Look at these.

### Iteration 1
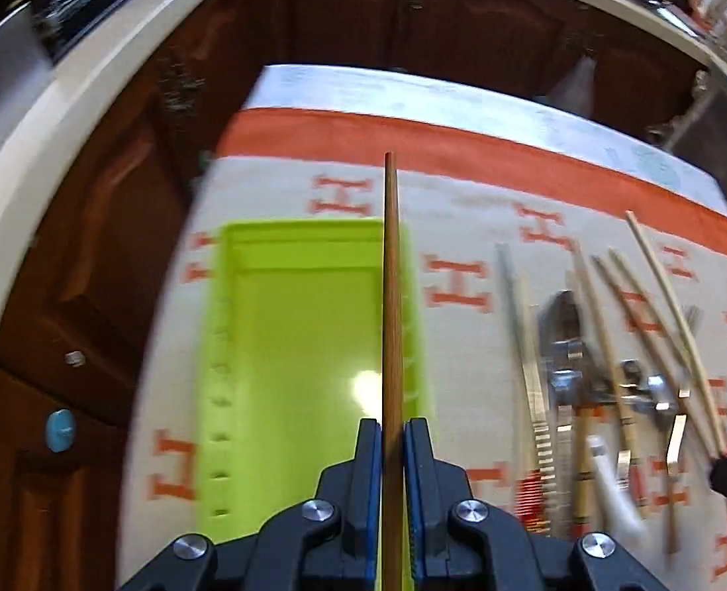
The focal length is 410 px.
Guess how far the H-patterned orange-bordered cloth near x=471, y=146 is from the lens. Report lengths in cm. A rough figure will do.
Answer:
37 centimetres
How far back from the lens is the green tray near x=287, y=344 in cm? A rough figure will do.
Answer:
25 centimetres
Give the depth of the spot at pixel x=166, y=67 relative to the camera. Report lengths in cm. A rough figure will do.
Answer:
41 centimetres

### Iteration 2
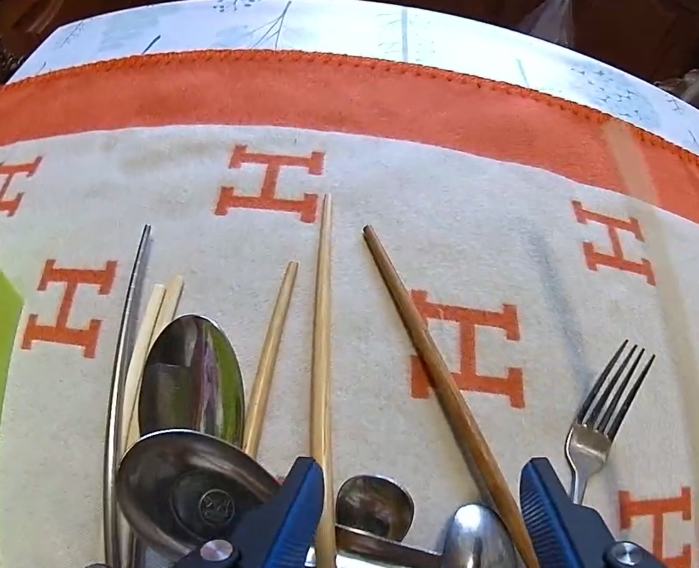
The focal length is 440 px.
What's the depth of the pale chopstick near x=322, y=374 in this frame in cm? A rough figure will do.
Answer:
16 centimetres
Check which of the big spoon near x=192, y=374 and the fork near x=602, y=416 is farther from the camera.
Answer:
the fork
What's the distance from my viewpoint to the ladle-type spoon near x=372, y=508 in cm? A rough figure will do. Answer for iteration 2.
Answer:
13 centimetres

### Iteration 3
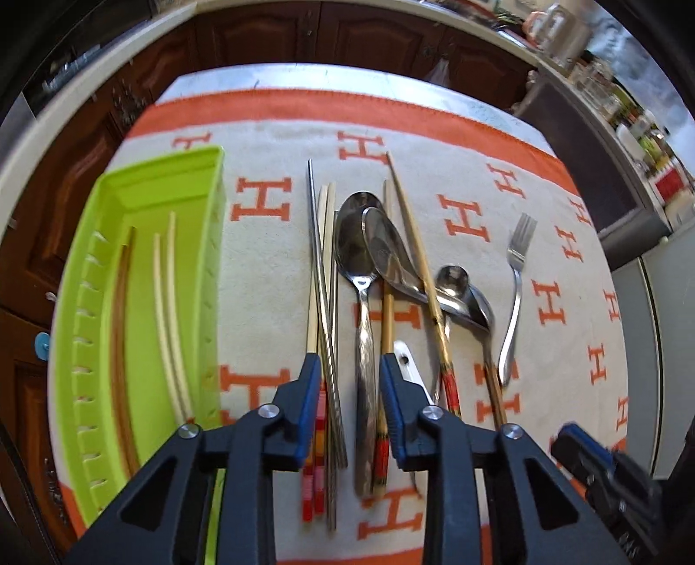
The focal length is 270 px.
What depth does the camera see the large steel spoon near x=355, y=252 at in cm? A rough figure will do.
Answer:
17 centimetres

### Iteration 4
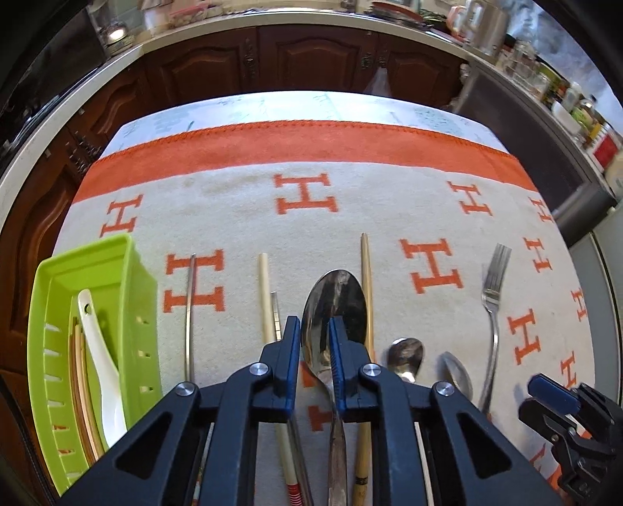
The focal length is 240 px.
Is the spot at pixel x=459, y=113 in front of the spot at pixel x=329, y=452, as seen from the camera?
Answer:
no
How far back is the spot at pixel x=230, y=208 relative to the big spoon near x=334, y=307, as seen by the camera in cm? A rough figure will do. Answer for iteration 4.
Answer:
5 centimetres

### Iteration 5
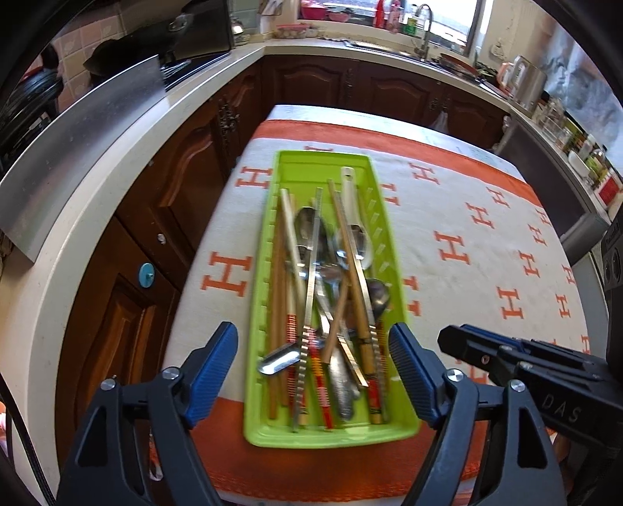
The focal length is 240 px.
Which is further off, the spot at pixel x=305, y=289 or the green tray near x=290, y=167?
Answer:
the green tray near x=290, y=167
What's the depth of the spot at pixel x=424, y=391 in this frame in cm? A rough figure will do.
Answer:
7 centimetres
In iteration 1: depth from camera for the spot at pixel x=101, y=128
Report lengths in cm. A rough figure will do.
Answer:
30 centimetres
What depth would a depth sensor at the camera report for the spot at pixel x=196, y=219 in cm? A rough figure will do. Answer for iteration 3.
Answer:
18 centimetres
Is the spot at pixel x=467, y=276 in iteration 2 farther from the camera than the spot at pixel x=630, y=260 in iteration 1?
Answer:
no
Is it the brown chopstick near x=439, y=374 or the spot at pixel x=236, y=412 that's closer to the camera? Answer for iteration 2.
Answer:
the spot at pixel x=236, y=412
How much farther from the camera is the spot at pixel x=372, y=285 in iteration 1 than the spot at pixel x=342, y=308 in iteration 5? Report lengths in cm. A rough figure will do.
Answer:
9 centimetres
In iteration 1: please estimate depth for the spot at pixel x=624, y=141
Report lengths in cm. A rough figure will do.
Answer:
44 centimetres
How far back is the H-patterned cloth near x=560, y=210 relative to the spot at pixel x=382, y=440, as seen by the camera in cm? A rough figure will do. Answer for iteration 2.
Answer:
6 centimetres
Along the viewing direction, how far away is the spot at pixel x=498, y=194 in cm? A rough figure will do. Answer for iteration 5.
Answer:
35 centimetres
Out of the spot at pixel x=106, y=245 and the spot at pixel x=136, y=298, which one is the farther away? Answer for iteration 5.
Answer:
the spot at pixel x=136, y=298
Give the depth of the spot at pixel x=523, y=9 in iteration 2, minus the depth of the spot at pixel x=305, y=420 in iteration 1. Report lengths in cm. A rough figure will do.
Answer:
42 centimetres
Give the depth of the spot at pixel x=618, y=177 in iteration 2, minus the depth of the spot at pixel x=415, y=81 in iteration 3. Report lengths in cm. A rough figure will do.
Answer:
-9 centimetres
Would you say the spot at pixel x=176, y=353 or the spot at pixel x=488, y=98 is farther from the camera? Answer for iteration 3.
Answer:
the spot at pixel x=488, y=98
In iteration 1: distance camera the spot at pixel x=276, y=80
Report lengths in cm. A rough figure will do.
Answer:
41 centimetres
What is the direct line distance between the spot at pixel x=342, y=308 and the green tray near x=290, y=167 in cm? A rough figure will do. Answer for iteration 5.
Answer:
19 centimetres
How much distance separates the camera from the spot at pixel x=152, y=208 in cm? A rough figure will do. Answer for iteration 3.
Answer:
17 centimetres
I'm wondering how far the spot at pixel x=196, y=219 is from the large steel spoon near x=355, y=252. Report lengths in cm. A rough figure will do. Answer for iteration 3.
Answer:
13 centimetres
